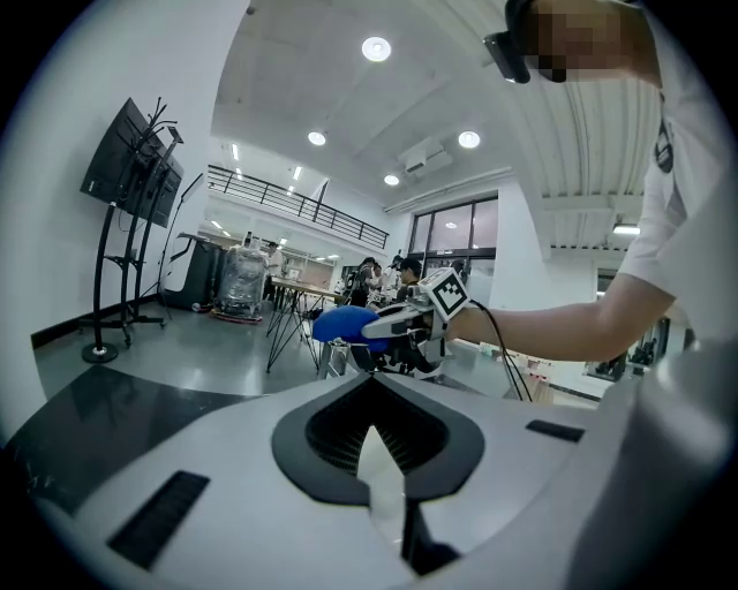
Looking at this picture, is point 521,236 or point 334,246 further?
point 334,246

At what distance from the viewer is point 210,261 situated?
1982mm

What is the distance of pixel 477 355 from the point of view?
3519mm

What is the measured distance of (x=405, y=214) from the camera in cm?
684.8

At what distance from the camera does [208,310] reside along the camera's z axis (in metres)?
2.03

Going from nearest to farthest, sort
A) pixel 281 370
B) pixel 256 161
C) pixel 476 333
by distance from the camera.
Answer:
pixel 476 333 → pixel 281 370 → pixel 256 161

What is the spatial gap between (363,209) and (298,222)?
9.405ft

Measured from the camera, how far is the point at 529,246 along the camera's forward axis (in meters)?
3.13

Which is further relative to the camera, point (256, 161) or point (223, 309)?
point (256, 161)

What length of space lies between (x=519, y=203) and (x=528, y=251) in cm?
133.3

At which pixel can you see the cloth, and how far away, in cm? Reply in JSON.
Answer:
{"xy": [344, 324], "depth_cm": 28.4}

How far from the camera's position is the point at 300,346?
6.655 feet

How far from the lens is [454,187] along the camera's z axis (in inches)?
185.56

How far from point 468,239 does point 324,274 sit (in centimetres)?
550.3

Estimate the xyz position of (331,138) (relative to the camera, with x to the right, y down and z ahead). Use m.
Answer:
(-1.198, -4.877, 4.448)

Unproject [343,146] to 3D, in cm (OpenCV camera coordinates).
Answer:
(-85.9, -477.5, 475.0)

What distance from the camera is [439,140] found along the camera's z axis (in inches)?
147.87

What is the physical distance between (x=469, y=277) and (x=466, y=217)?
2.01m
